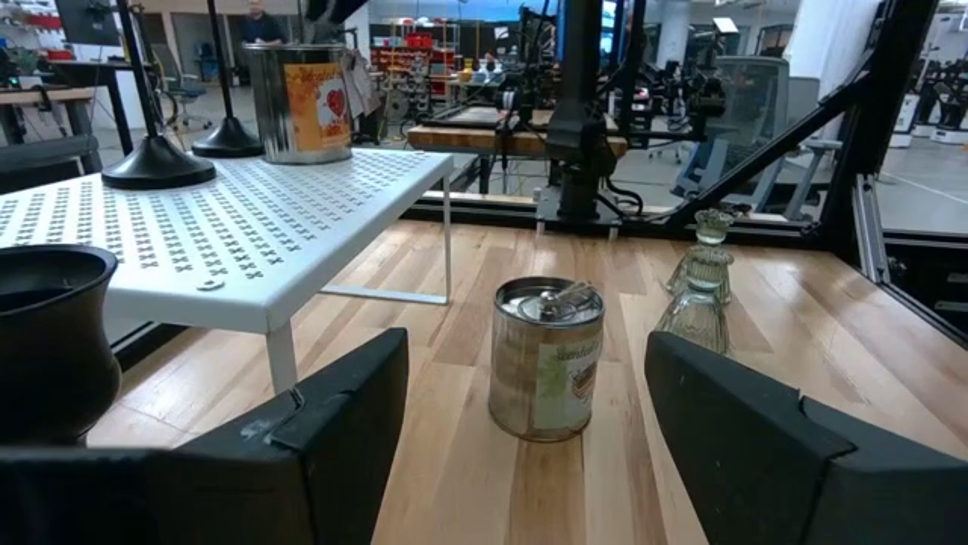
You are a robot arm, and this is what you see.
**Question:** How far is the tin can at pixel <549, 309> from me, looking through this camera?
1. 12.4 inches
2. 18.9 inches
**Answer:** 1

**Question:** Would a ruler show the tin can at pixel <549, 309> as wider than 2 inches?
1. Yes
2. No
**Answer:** 1

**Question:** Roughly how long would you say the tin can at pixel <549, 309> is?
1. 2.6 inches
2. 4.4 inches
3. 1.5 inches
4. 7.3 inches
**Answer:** 2

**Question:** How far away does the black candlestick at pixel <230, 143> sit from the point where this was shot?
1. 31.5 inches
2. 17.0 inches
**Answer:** 2

